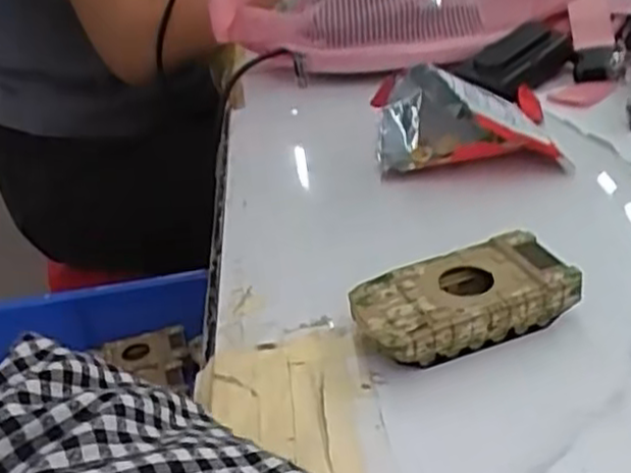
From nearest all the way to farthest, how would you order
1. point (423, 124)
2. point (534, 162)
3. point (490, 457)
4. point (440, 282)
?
point (490, 457) < point (440, 282) < point (534, 162) < point (423, 124)

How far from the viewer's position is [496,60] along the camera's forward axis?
1.877ft

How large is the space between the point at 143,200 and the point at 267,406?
650 mm

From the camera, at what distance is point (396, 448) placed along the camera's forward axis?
29.6 cm

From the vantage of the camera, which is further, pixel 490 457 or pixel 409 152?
pixel 409 152

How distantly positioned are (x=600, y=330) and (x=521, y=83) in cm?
28.4

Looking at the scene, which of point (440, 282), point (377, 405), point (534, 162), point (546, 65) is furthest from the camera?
point (546, 65)

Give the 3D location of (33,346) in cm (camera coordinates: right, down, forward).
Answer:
(-10.2, 4.0, 28.4)

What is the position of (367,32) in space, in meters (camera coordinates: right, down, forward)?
(0.043, -0.169, 0.639)

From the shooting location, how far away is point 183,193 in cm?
89.6

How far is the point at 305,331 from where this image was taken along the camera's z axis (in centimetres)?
36.4

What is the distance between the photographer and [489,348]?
34.2cm

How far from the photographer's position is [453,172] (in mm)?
484

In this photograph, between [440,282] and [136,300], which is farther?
[136,300]

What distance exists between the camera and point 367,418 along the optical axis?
308 mm

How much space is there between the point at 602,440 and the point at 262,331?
15.6cm

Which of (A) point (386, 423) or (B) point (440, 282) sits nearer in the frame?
(A) point (386, 423)

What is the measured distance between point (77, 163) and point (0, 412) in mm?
711

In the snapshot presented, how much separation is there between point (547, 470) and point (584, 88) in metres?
0.376

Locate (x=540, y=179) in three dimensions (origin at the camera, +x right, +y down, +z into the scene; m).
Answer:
(0.138, -0.035, 0.468)

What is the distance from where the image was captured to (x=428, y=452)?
29.0 centimetres

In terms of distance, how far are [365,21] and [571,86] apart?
0.174 meters

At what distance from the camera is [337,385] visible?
325 mm
